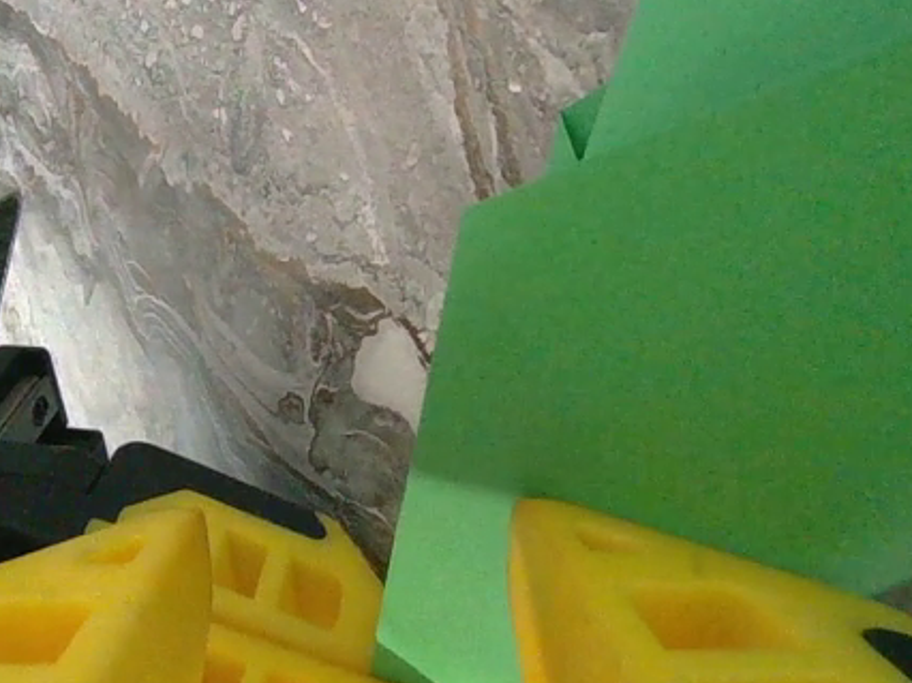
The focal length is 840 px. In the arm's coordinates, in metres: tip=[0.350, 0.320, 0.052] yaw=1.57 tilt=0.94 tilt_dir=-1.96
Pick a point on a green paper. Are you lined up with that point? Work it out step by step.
Green paper: pixel (778, 230)
Spot straight below the gripper: (440, 511)
Error right in the picture ≈ 0.038 m
Error up in the picture ≈ 0.038 m
Picture right, in the arm's axes = (cos(yaw), sin(yaw)) = (cos(1.57), sin(1.57)) = (0.001, 1.000)
Picture up, in the arm's axes = (-sin(yaw), cos(yaw)) = (-1.000, 0.001)
Move = error right * picture right + error up * picture up = 0.038 * (0.001, 1.000) + 0.038 * (-1.000, 0.001) = (-0.038, 0.038) m
New position = tip + move = (0.350, 0.320) + (-0.038, 0.038) = (0.312, 0.358) m
Length of the move = sqrt((-0.038)^2 + 0.038^2) = 0.054 m
Lined up (within 0.02 m)? 0.054 >= 0.02, so no
